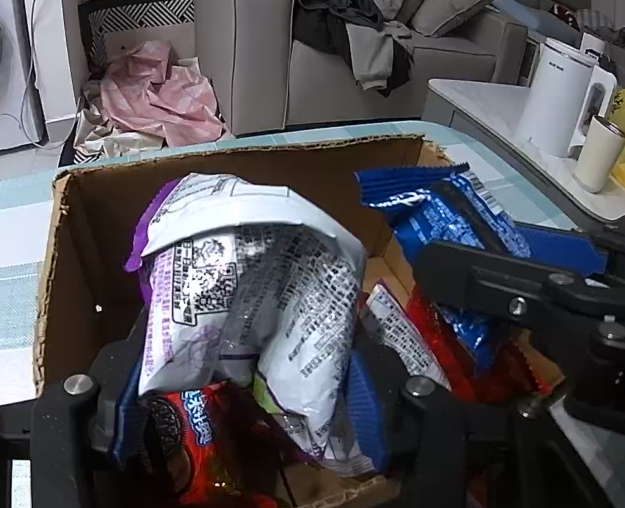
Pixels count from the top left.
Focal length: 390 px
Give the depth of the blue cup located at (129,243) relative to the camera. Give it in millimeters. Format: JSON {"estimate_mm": null}
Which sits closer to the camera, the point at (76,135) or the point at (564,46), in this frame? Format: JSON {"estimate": "point at (564,46)"}
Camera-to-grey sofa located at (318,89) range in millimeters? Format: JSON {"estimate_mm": 1292}
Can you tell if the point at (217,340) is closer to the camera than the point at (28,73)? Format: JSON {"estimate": true}
